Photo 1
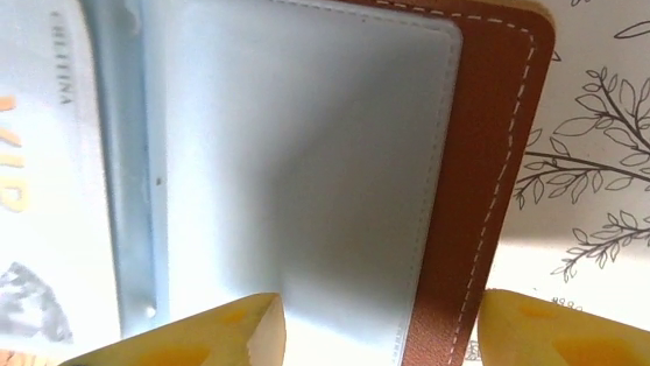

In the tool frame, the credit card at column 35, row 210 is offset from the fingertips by eight centimetres to the left, two centimetres up and one centimetre forward.
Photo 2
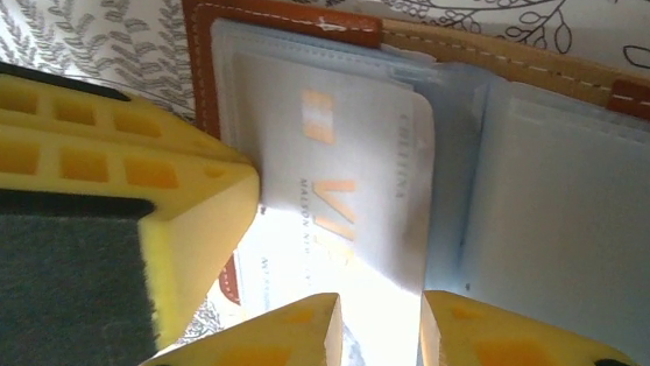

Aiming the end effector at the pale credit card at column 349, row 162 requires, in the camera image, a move up.
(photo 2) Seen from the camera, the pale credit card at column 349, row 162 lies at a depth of ten centimetres.
